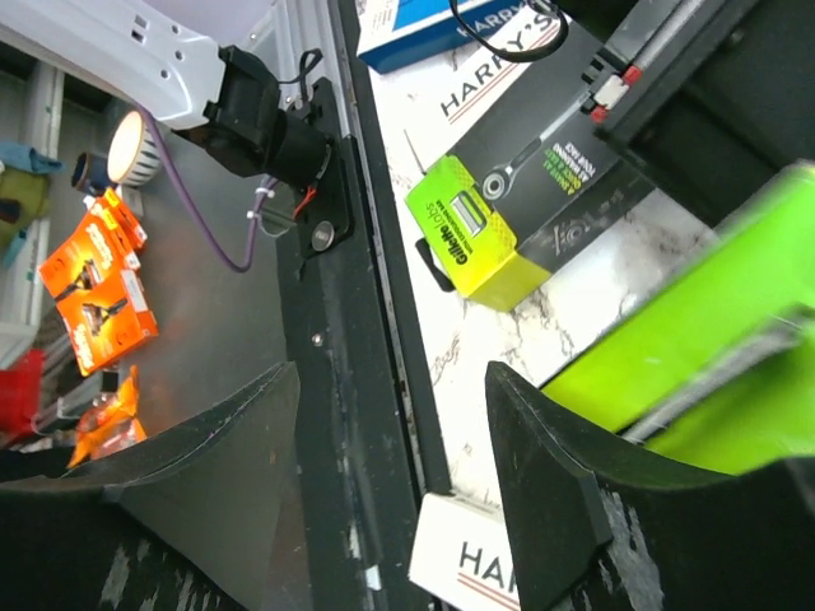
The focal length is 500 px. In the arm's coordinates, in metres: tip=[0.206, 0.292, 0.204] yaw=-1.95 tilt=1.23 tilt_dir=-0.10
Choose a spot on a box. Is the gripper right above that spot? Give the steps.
Box: pixel (525, 185)
Going straight down, the gripper lands at: (602, 405)
Error right in the picture ≈ -0.013 m
Error up in the picture ≈ 0.128 m
Picture right, in the arm's axes = (cos(yaw), sin(yaw)) = (cos(-1.95), sin(-1.95)) = (-0.370, -0.929)
Picture up, in the arm's axes = (-sin(yaw), cos(yaw)) = (0.929, -0.370)
Move = error right × picture right + error up × picture up = -0.013 × (-0.370, -0.929) + 0.128 × (0.929, -0.370) = (0.124, -0.035) m
Goal = tip + move = (0.206, 0.292) + (0.124, -0.035) = (0.330, 0.257) m
Distance to move = √(0.124² + (-0.035)²) = 0.129 m
Lined up (within 0.02 m)? 0.129 ≥ 0.02, so no
